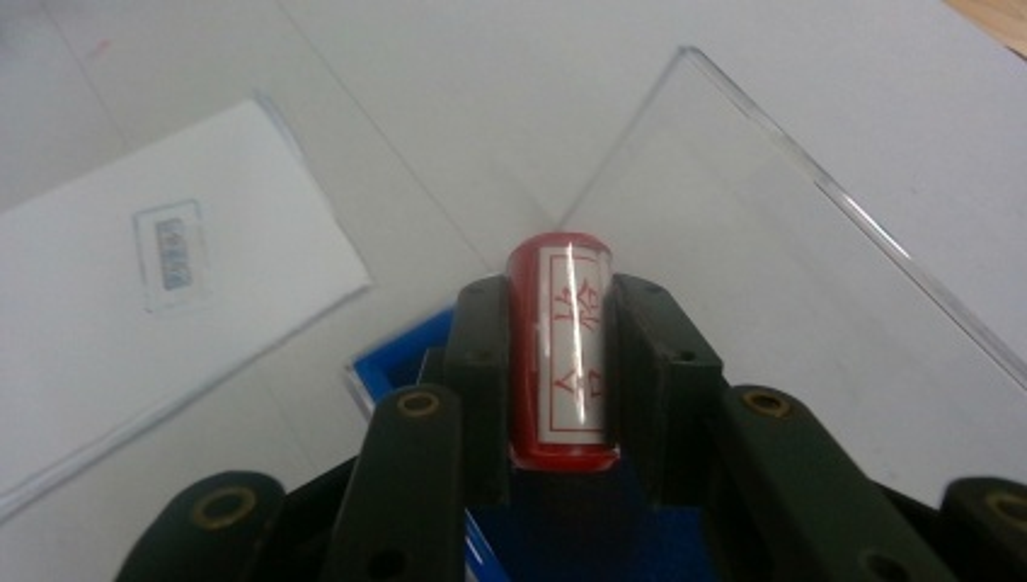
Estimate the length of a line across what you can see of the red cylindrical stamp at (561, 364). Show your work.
Real span ≈ 4.1 cm
Edges: (558, 233), (564, 468)
Span in pixels = √((564 - 558)² + (468 - 233)²) = 235 px
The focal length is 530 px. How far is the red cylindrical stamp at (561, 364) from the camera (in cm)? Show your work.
Depth = focal length × real span / span in pixels = 530 × 4.1 / 235 = 9.2 cm
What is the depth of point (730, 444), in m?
0.066
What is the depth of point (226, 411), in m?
0.182
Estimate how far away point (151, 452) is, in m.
0.175
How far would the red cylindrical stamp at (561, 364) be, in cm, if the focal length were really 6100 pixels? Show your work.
Depth = focal length × real span / span in pixels = 6100 × 4.1 / 235 = 106.4 cm
